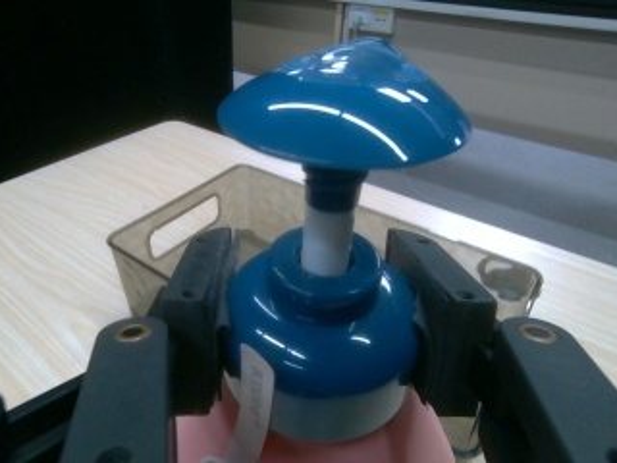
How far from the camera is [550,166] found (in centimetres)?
218.7

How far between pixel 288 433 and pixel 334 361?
0.019 metres

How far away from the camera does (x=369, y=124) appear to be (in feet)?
0.191

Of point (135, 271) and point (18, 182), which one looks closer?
point (135, 271)

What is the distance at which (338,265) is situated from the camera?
7.3cm

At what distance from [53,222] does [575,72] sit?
1511 mm

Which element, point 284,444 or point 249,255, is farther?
point 249,255

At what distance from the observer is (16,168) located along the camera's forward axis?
1.029m

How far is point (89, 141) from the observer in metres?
1.234

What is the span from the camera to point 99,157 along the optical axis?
0.556m

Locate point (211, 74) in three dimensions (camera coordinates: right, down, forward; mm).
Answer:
(-348, -559, 1463)

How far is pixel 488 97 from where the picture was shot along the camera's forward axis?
1.506 m

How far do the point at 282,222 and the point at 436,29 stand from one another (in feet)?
4.390

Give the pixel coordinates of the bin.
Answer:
(180, 226)

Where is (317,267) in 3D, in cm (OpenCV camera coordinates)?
(0.1, 0.6, 7.3)

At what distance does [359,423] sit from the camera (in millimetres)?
77

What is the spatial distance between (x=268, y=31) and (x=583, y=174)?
5.340ft

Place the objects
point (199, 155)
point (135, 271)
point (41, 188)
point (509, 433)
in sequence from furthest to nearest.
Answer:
point (199, 155) > point (41, 188) > point (135, 271) > point (509, 433)
